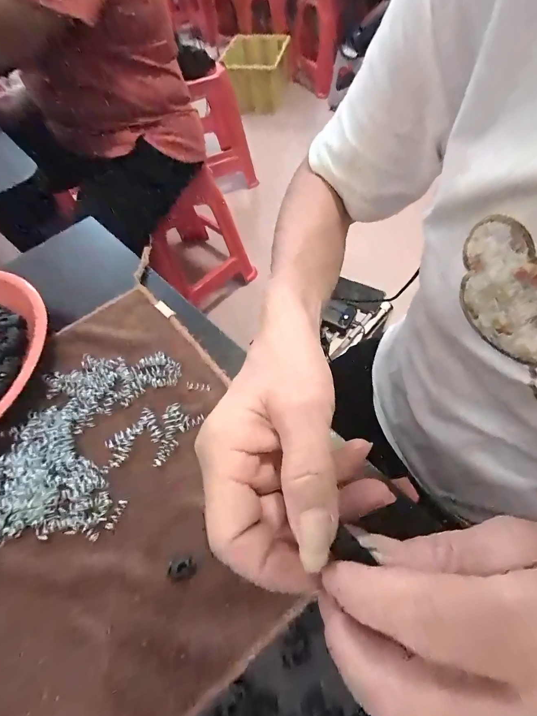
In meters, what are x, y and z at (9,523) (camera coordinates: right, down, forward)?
(-0.160, 0.102, 0.215)

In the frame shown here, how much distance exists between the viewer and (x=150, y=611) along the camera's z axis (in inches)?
7.52

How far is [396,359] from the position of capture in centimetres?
35.1

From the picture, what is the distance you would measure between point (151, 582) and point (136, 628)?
0.021 metres

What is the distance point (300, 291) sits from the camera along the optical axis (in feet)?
0.702

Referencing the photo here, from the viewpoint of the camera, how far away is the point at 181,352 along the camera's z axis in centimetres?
27.1

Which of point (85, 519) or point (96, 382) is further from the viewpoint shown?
point (96, 382)

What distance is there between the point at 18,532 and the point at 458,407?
0.334 m

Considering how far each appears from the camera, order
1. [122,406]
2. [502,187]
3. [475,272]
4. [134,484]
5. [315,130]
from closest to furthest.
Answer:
1. [502,187]
2. [475,272]
3. [134,484]
4. [122,406]
5. [315,130]

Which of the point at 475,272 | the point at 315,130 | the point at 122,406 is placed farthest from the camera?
the point at 315,130

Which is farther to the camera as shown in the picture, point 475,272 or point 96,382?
point 96,382

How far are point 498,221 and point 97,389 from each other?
0.300 m

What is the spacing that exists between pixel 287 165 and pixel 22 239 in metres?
0.459

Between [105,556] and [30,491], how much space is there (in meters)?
0.066

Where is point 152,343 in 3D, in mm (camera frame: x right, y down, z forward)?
(-99, -14, 279)

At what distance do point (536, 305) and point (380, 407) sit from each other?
0.233 m

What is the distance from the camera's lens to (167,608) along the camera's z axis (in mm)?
191

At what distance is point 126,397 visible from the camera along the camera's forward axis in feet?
0.824

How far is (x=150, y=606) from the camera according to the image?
0.631 ft

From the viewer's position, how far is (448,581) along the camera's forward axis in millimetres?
104

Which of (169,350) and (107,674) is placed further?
(169,350)

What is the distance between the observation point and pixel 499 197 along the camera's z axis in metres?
0.174

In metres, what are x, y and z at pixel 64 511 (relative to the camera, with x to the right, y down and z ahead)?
(-0.128, 0.096, 0.216)
